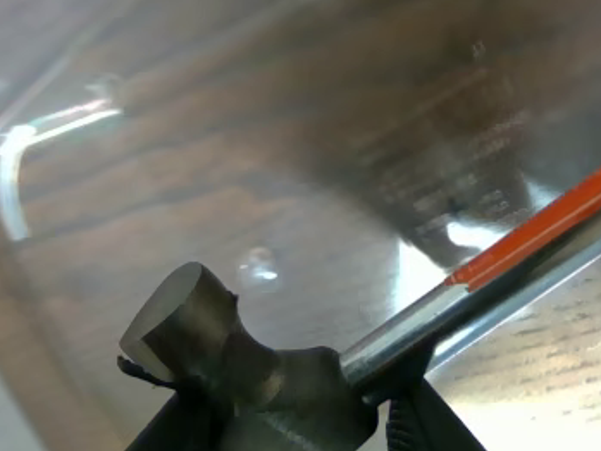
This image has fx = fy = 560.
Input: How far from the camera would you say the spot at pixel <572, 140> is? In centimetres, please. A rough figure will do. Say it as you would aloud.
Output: twelve centimetres
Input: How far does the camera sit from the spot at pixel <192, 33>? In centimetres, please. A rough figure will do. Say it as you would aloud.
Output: fourteen centimetres
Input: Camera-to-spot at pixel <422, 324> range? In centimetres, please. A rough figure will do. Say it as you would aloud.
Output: eight centimetres
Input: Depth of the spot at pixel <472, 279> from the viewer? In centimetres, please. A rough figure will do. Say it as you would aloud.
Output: eight centimetres
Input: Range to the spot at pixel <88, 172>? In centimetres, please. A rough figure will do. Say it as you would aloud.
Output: seventeen centimetres
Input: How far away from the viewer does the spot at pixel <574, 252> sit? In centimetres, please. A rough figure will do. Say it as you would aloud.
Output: eight centimetres
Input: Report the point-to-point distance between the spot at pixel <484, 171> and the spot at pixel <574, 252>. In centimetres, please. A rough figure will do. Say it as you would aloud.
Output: five centimetres
